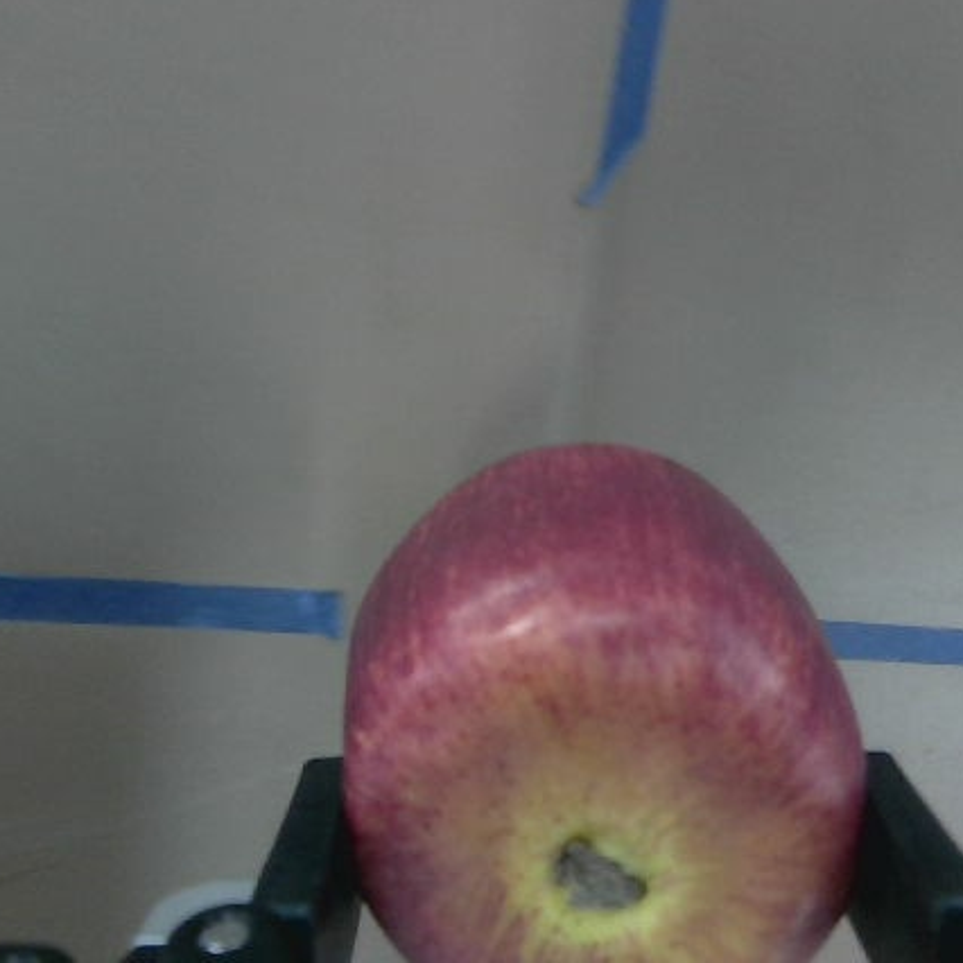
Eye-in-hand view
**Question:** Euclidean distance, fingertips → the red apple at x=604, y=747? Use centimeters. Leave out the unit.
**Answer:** 3.3

